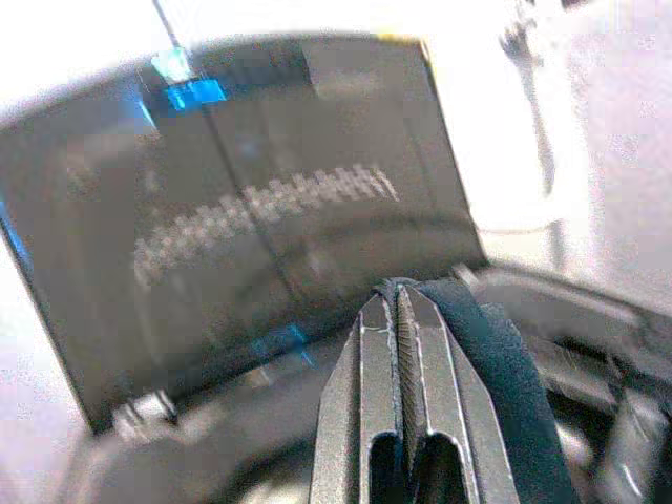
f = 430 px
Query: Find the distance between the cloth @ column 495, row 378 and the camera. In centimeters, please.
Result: Roughly 10.2 cm.
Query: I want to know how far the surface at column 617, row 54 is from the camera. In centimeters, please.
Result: Approximately 64.9 cm.
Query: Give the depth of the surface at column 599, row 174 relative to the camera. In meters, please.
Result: I'd say 0.739 m.
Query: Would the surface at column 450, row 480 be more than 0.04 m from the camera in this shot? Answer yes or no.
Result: yes
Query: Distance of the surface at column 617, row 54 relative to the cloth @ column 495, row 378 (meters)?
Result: approx 0.747 m
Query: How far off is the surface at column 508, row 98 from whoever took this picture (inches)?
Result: The depth is 27.3 in.
